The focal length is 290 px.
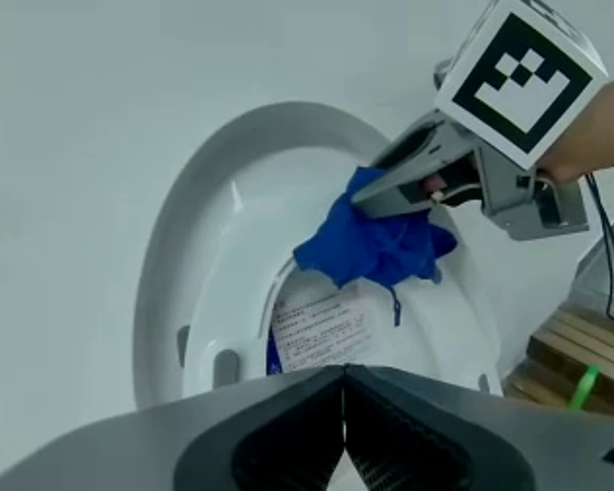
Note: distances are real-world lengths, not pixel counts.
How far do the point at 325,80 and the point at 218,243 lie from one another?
0.769 ft

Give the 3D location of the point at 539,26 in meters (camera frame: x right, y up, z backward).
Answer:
(0.100, 0.096, -0.084)

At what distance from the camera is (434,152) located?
17.4 cm

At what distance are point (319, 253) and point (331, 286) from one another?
0.277 ft

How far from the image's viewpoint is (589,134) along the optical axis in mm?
125

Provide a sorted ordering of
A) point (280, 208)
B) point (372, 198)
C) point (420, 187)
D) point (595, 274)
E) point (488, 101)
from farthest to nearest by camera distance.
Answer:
1. point (595, 274)
2. point (280, 208)
3. point (372, 198)
4. point (420, 187)
5. point (488, 101)

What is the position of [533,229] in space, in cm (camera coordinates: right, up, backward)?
(16.5, 0.9, -17.8)

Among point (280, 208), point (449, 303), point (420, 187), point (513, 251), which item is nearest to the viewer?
point (420, 187)

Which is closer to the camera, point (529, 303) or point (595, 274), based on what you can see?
point (529, 303)

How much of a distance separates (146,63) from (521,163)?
0.33 m

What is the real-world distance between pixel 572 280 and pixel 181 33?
5.053 feet

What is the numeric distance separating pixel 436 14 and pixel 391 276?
0.43 metres

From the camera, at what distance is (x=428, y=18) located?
13.98 inches

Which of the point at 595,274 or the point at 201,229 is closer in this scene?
the point at 201,229

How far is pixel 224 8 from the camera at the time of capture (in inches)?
10.12

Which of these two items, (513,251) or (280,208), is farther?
(513,251)

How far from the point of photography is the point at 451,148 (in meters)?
0.16

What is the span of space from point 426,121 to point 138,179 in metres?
0.28

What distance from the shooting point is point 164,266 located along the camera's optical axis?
220mm

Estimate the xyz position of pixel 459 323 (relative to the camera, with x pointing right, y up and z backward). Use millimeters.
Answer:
(185, -99, -329)

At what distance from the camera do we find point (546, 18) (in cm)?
8.3

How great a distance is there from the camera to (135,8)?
224 millimetres

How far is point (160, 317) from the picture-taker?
21.8 cm
